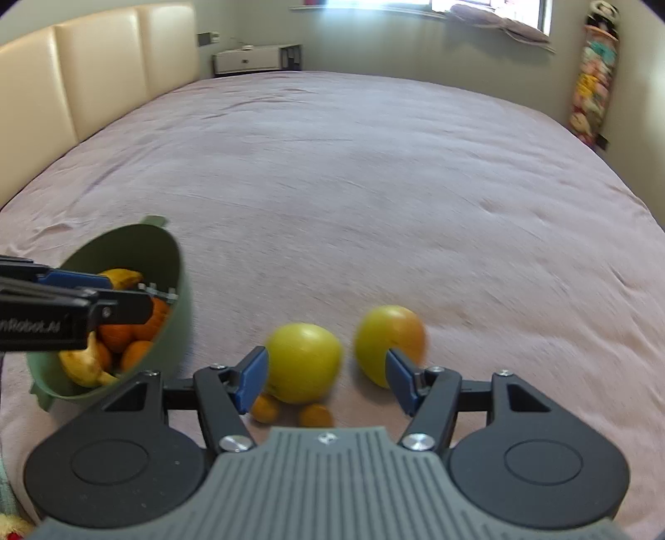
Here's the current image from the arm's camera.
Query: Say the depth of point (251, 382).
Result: Somewhere near 106 mm.
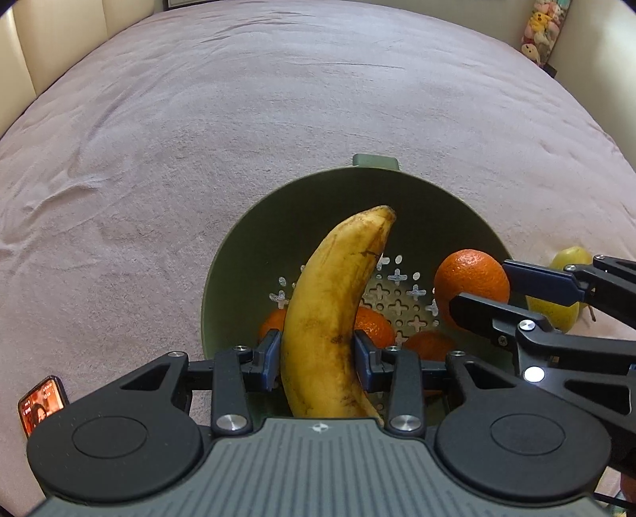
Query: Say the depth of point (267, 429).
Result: Somewhere near 61 mm.
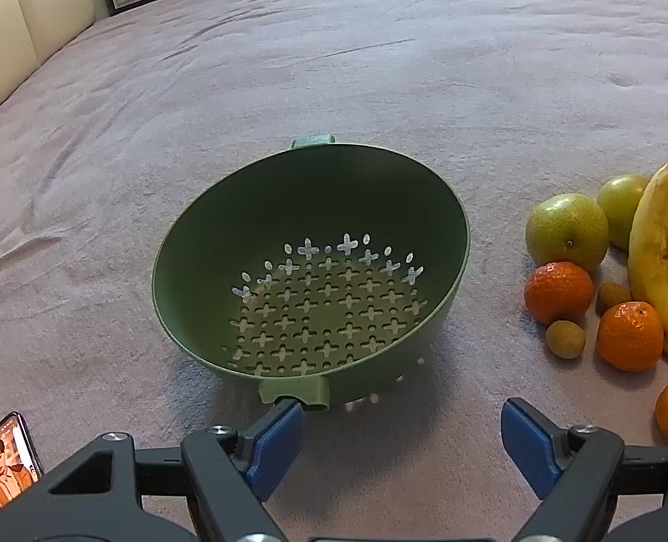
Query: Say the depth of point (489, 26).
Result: Somewhere near 724 mm.
